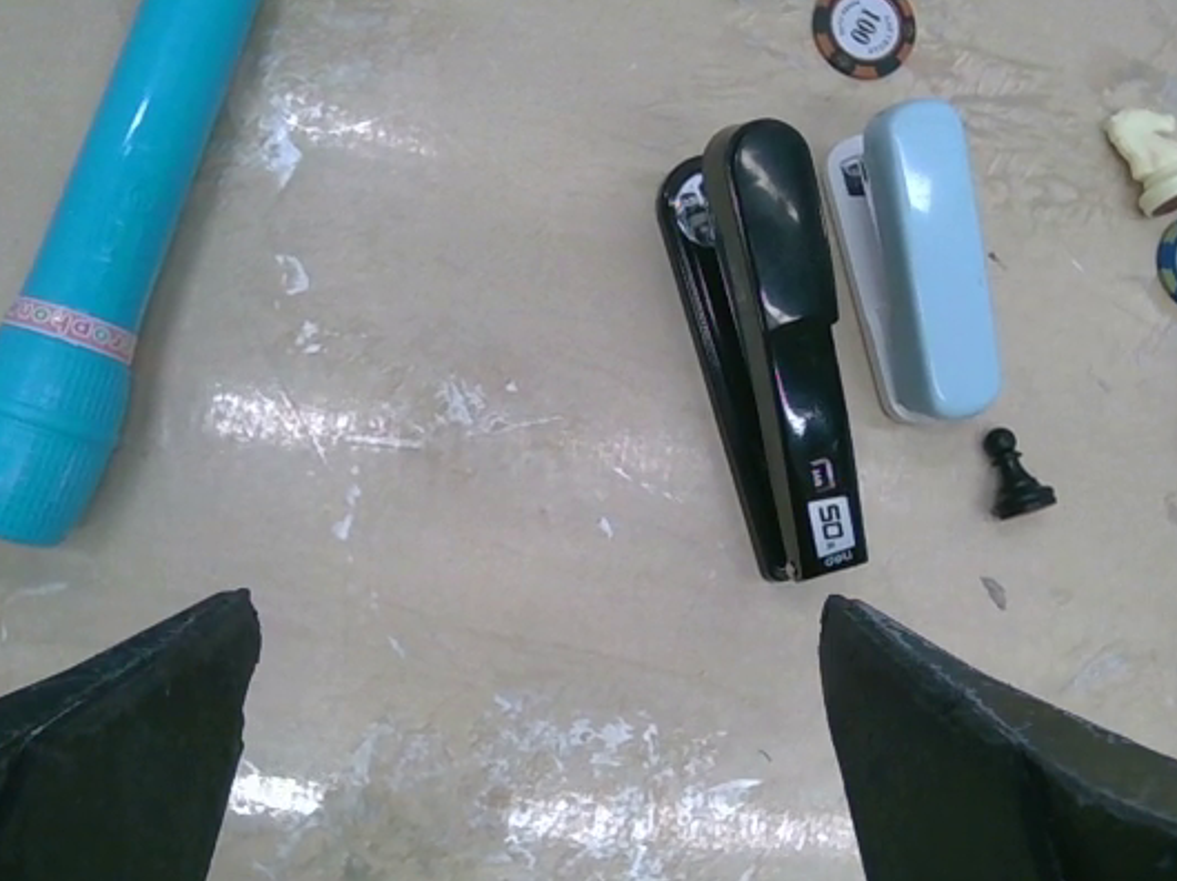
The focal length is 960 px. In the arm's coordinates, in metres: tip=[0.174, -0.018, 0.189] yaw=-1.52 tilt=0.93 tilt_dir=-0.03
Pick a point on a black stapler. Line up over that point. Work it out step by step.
Black stapler: at (742, 211)
Where the gripper would land: (503, 572)
Error right in the picture ≈ 0.067 m
Error up in the picture ≈ 0.107 m
Picture right, in the arm's axes = (cos(yaw), sin(yaw)) = (cos(-1.52), sin(-1.52)) = (0.051, -0.999)
Picture up, in the arm's axes = (-sin(yaw), cos(yaw)) = (0.999, 0.051)
Move = error right · picture right + error up · picture up = 0.067 · (0.051, -0.999) + 0.107 · (0.999, 0.051) = (0.110, -0.061) m
Target = tip + move = (0.174, -0.018) + (0.110, -0.061) = (0.284, -0.079) m
Length of the move = √(0.110² + (-0.061)²) = 0.126 m
Already lined up (within 0.02 m)? 0.126 ≥ 0.02, so no
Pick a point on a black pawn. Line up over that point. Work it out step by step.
Black pawn: at (1022, 495)
Where the gripper would land: (503, 572)
Error right in the picture ≈ 0.184 m
Error up in the picture ≈ 0.028 m
Picture right, in the arm's axes = (cos(yaw), sin(yaw)) = (cos(-1.52), sin(-1.52)) = (0.051, -0.999)
Picture up, in the arm's axes = (-sin(yaw), cos(yaw)) = (0.999, 0.051)
Move = error right · picture right + error up · picture up = 0.184 · (0.051, -0.999) + 0.028 · (0.999, 0.051) = (0.037, -0.182) m
Target = tip + move = (0.174, -0.018) + (0.037, -0.182) = (0.211, -0.200) m
Length of the move = √(0.037² + (-0.182)²) = 0.186 m
Already lined up (within 0.02 m)? 0.186 ≥ 0.02, so no
